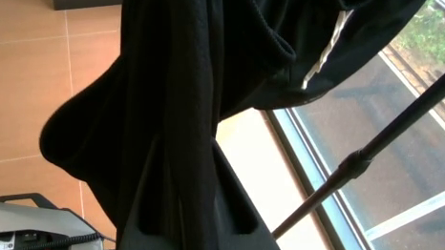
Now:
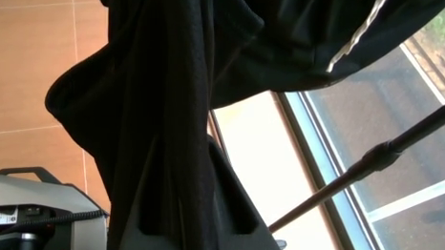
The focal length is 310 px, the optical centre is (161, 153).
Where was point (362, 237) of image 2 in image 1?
[358, 249]
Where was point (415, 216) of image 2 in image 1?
[408, 225]
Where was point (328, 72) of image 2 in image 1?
[303, 89]
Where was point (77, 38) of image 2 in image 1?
[72, 68]
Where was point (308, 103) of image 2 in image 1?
[297, 120]
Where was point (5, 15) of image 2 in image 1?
[2, 50]
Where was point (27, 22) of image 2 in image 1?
[23, 55]
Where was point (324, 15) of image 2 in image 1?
[291, 38]
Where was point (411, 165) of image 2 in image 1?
[398, 175]
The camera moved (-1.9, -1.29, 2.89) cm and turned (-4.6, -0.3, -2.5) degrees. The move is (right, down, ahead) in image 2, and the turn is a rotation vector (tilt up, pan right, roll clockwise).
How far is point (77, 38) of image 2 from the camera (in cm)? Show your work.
Match in image 1: (72, 68)
Lens distortion: small
Without the rotation = (72, 68) rotated by (4.6, 0.3, 2.5) degrees = (76, 37)
Shift in x = 76 - 77 = -1 px, too small to triangulate
Estimated depth ≈ 155.0 cm
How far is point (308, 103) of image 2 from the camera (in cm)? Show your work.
Match in image 1: (297, 120)
Lens distortion: small
Without the rotation = (297, 120) rotated by (4.6, 0.3, 2.5) degrees = (302, 101)
Shift in x = 302 - 308 = -6 px, too small to triangulate
Estimated depth ≈ 137.2 cm
